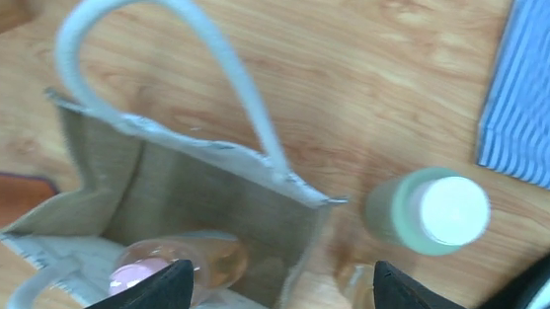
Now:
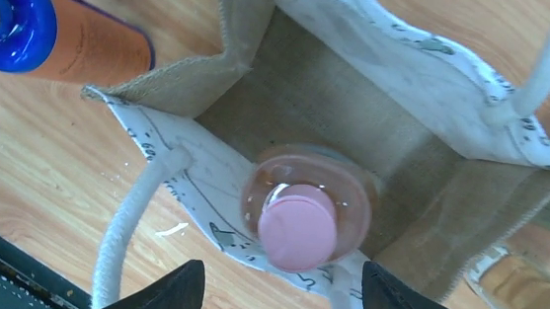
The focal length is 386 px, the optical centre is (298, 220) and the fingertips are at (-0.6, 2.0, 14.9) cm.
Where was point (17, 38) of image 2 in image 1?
out of view
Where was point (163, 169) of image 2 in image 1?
[52, 273]
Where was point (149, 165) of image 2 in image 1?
[39, 273]
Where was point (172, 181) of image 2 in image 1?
[62, 282]
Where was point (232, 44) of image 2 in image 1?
[91, 178]
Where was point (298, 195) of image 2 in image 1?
[129, 265]
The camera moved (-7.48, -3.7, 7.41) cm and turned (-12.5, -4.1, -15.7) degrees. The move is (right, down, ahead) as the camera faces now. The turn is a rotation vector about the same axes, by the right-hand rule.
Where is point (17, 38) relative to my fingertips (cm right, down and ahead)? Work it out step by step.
In image 1: out of view, so can't triangulate
Depth ≈ 20.1 cm
Right of the camera ≈ -14.9 cm
Down from the camera ≈ -9.6 cm
Offset = (right, down, depth) − fingertips = (-14.9, -9.6, 20.1) − (-0.6, 2.0, 14.9) = (-14.3, -11.6, 5.2) cm
Between the fingers? no
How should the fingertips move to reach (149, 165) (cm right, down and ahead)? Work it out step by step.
In image 1: (39, 273)
Lens distortion: small
Corrected for the turn = (39, 273) rotated by (12.5, 4.1, 15.7) degrees = (81, 123)
Shift in x = 81 − 149 = -68 px
Pixels from centre = 81 − 298 = -217 px
Depth = (focal length × move right − pixels from centre × move ahead) / shift = (386 × (-7.48) − (-217) × 7.41) / (-68) = (-2887.28 − (-1607.97)) / (-68) = -1279.31 / (-68) = 18.8 cm
Right of the camera = (x − centre x) × depth / focal length = (149 − 298) × 18.8 / 386 = -7.3 cm
Down from the camera = (y − centre y) × depth / focal length = (165 − 220) × 18.8 / 386 = -2.7 cm
Offset = (right, down, depth) − fingertips = (-7.3, -2.7, 18.8) − (-0.6, 2.0, 14.9) = (-6.7, -4.7, 3.9) cm
Between the fingers? no
